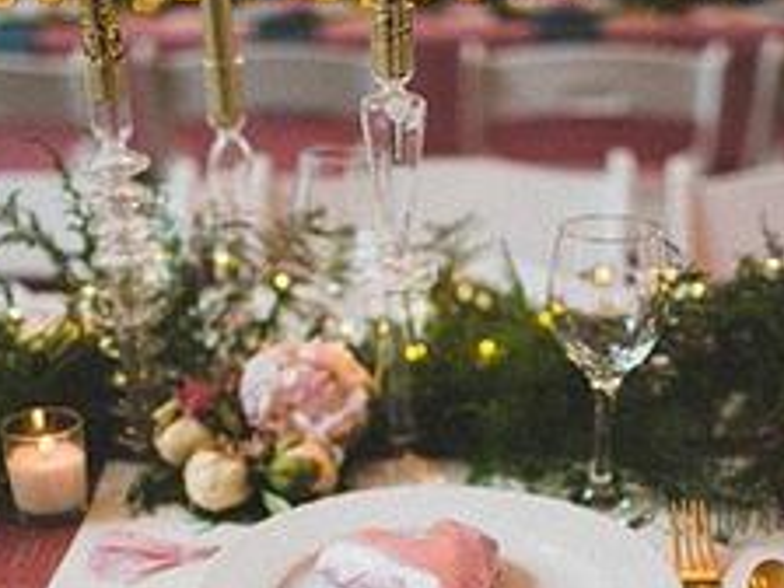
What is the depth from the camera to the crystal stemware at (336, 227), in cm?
140.5
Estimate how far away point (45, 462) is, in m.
1.206
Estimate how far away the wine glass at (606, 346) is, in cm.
111.6
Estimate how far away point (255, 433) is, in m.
1.217
